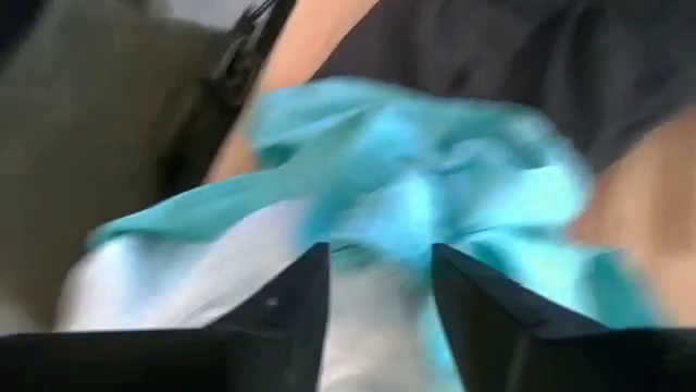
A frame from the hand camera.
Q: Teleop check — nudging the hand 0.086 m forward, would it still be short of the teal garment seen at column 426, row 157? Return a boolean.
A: True
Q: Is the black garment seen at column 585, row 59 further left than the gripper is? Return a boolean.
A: False
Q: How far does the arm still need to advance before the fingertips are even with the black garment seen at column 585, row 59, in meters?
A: 0.216
